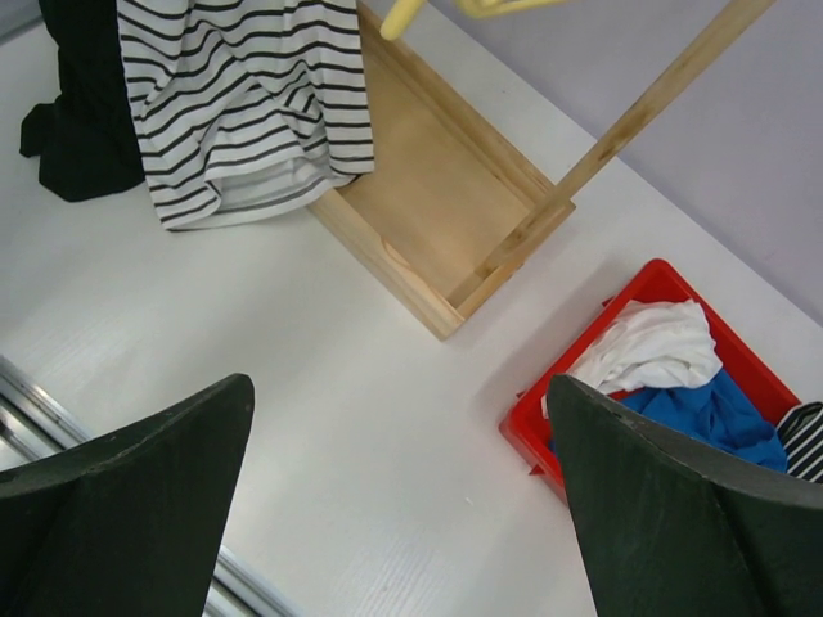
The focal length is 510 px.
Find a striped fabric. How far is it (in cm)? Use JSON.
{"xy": [801, 427], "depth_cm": 55.3}
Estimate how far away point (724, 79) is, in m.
0.591
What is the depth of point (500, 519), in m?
0.526
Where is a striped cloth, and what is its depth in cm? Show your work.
Location: (247, 89)
Opposite edges: (132, 117), (364, 88)
Span in the image = √((364 - 132)² + (117 - 88)²) = 234 px
Actual span ≈ 23.3 cm
Distance = focal length × actual span / span in the image = 510 × 23.3 / 234 = 50.8 cm
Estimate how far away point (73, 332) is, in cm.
48.2
